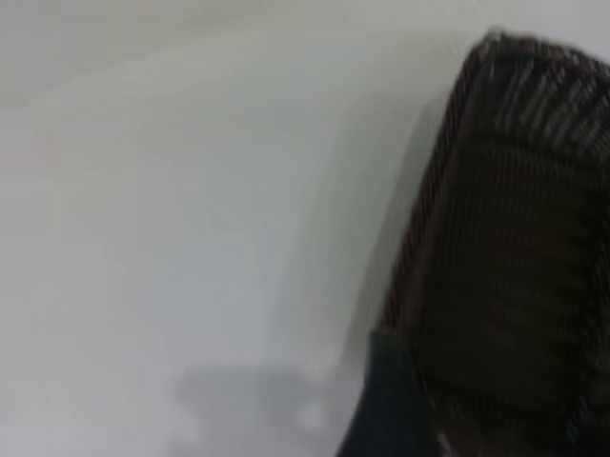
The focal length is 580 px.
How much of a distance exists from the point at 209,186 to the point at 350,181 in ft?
0.410

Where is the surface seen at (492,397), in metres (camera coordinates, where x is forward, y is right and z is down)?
(0.455, 0.140, 0.126)

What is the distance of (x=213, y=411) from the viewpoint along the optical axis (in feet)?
1.513

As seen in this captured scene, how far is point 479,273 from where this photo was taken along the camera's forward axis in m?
0.484

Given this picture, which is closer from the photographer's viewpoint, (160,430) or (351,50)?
(160,430)

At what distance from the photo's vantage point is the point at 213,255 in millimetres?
496

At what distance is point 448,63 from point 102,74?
1.057 feet

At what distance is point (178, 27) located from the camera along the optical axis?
0.557 m

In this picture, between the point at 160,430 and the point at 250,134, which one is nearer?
the point at 160,430

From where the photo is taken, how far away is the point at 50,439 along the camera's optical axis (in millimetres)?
452

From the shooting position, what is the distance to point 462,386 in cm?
45.7

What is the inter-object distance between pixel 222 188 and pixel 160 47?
0.154m

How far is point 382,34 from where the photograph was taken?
1.850 ft

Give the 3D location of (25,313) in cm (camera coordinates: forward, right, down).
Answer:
(47.8, -23.2, 6.4)

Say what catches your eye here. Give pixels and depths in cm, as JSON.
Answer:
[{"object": "black basket", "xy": [515, 248], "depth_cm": 49.2}]

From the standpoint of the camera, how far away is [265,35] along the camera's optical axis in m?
0.558

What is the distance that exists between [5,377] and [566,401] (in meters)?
0.439
